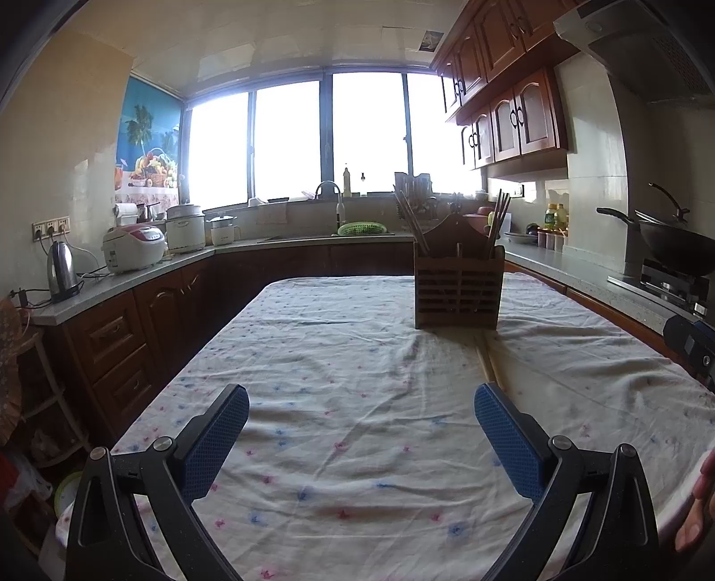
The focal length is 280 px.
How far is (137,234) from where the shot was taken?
2.800 ft

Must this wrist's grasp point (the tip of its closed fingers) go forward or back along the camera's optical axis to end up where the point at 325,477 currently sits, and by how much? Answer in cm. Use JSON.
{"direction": "forward", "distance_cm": 6.0}

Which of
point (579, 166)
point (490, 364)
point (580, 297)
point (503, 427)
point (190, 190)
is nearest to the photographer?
point (503, 427)

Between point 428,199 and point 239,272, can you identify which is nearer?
point 239,272

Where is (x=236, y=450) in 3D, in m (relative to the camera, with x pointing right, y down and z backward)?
(-0.117, 0.134, -0.212)

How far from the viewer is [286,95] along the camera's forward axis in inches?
67.10

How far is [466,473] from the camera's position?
0.18 m

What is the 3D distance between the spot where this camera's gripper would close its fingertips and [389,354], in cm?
25.1

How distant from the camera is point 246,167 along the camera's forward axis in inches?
74.36

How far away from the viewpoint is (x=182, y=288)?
1152 millimetres

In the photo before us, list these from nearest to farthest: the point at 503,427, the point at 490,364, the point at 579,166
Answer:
the point at 503,427, the point at 490,364, the point at 579,166

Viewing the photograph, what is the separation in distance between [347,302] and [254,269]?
3.613 feet

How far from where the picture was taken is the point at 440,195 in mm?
1868

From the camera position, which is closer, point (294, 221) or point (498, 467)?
point (498, 467)

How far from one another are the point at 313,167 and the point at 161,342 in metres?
1.66

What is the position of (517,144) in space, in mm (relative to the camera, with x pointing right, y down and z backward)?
(815, -844, -1100)

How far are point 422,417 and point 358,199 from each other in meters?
1.83

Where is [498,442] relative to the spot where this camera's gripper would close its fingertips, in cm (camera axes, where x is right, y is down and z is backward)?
(4.8, 1.3, 5.0)

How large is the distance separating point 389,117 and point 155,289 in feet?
6.67

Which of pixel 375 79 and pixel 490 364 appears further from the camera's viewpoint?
pixel 375 79

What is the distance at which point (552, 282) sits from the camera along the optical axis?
2.171ft

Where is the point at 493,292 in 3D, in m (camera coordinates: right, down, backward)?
(0.217, -0.021, -0.422)

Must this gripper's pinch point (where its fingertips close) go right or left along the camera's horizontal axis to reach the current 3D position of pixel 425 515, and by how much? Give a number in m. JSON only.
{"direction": "right", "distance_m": 0.045}

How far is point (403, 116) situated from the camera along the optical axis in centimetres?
184.7

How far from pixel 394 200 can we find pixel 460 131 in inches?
33.31

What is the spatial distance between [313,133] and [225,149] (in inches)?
29.47

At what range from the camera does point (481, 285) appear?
421mm
